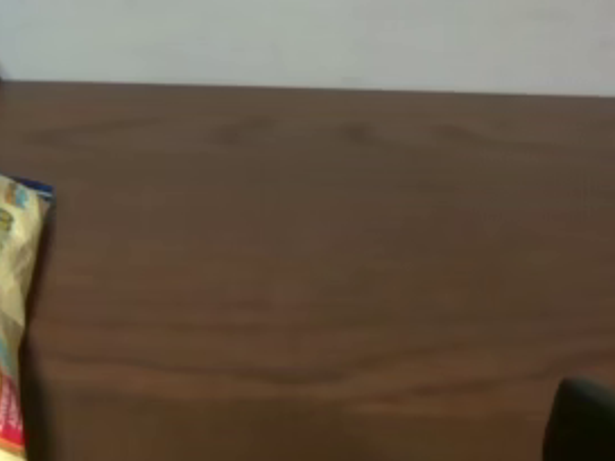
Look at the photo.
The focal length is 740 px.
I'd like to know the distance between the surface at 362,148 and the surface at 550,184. About 11.8 cm.
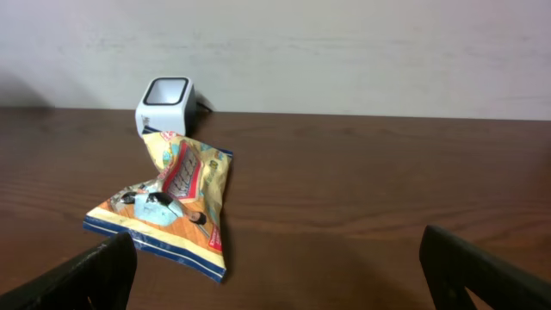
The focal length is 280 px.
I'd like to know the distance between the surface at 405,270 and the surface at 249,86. About 44.1 cm.
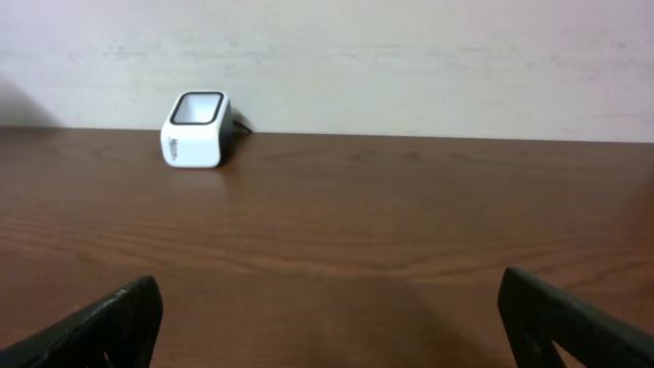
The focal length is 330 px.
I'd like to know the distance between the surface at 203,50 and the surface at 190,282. About 40.5 cm.
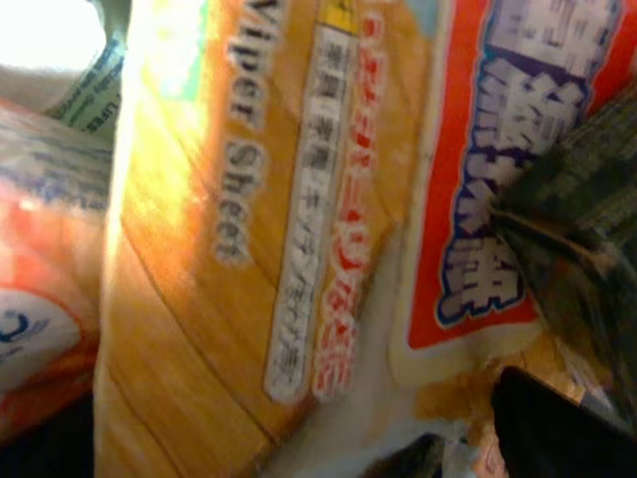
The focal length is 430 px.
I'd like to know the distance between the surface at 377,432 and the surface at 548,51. About 6.8 cm.
